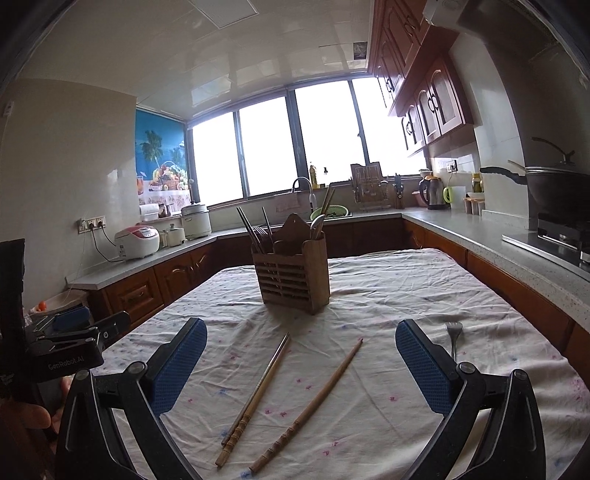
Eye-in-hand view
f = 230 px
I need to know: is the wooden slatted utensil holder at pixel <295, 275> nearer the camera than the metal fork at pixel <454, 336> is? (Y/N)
N
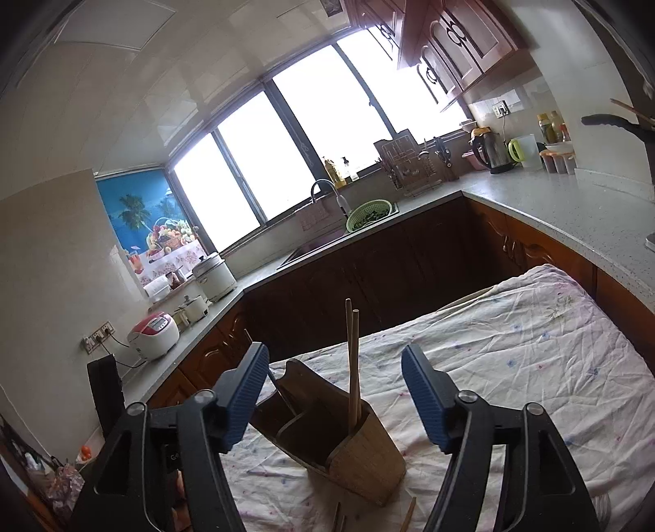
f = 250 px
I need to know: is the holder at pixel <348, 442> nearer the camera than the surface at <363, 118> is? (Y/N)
Y
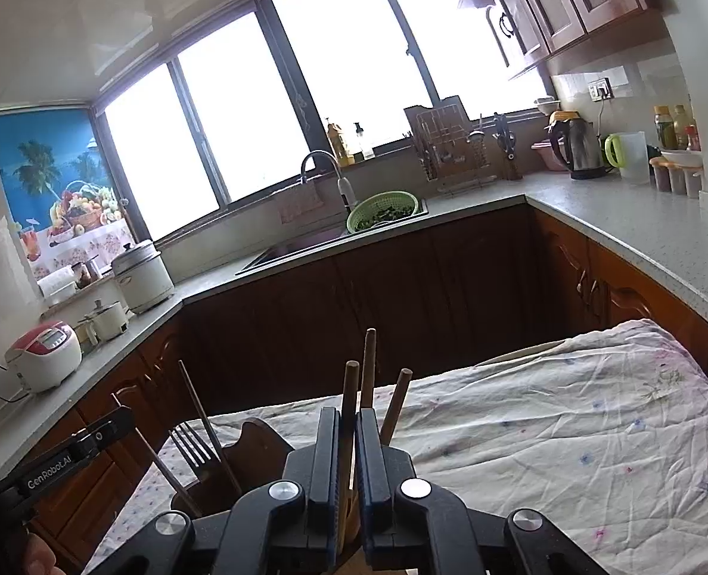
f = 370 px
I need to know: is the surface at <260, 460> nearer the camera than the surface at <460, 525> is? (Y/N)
N
